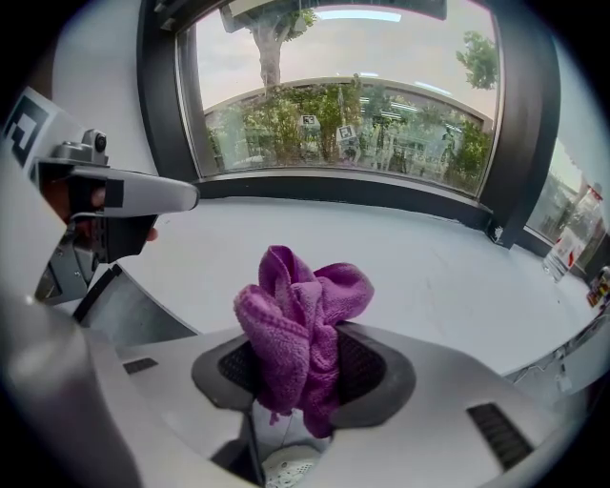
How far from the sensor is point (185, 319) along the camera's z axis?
0.14 meters

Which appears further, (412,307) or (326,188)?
(326,188)

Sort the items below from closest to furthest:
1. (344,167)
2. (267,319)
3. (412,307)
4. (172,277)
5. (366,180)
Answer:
(267,319)
(412,307)
(172,277)
(366,180)
(344,167)

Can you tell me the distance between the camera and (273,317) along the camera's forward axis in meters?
0.07

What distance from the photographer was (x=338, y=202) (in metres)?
0.29

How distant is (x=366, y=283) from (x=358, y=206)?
208 millimetres

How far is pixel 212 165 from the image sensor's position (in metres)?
0.41

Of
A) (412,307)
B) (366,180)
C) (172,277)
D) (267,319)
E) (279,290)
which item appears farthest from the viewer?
(366,180)

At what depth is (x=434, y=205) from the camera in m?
0.23

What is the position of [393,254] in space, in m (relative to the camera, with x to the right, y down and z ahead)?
(0.118, 0.009, 0.176)

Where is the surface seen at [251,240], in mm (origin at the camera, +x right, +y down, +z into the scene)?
(-86, -12, 222)

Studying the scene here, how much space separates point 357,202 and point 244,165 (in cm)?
35.3

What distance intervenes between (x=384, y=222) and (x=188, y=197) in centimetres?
26.9

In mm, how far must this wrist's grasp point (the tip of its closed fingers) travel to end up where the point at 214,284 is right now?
130

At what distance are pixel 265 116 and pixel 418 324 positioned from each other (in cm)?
50.6

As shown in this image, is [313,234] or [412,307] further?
[313,234]

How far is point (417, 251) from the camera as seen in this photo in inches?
6.97

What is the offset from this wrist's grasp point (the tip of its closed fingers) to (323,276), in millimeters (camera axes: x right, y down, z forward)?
(22, -30, 8)

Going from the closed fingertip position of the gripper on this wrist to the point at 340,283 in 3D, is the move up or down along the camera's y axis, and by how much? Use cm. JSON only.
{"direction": "up", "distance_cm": 2.5}

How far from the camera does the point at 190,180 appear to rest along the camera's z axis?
0.38m

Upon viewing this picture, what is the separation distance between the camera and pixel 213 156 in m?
0.39

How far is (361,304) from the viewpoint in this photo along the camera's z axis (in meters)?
0.10

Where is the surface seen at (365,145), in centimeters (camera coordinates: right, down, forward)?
(14.1, -24.0, 28.1)

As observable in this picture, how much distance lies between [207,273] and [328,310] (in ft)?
0.60

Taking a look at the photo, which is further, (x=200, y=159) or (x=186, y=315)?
(x=200, y=159)

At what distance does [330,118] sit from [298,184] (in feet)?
0.59

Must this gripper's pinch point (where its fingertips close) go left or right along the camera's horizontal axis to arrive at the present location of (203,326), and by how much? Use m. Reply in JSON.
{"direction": "left", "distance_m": 0.107}
